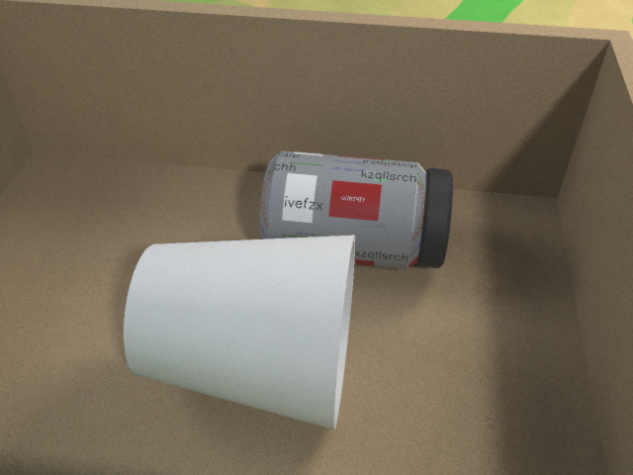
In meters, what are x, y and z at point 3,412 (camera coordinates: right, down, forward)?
(-0.158, 0.088, 0.339)

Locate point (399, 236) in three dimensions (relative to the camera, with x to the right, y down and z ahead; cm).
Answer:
(4.5, -0.1, 36.8)

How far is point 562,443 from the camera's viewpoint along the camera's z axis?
12.89 inches

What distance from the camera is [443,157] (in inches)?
17.56

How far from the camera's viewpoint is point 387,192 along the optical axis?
36.8 centimetres

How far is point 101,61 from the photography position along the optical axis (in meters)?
0.430

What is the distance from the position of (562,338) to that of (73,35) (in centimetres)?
34.4

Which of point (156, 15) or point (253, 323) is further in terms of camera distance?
point (156, 15)

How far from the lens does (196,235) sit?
1.413ft

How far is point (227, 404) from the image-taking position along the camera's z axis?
13.50 inches

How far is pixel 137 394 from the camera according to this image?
34.7 cm

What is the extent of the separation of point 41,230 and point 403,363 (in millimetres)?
247

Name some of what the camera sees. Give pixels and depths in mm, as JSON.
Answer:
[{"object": "cup", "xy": [246, 322], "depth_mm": 284}]

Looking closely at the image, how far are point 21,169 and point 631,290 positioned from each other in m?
0.400

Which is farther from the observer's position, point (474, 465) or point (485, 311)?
point (485, 311)

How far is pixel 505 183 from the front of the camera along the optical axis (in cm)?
45.4

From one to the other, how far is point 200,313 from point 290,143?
0.639 feet

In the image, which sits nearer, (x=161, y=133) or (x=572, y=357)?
(x=572, y=357)
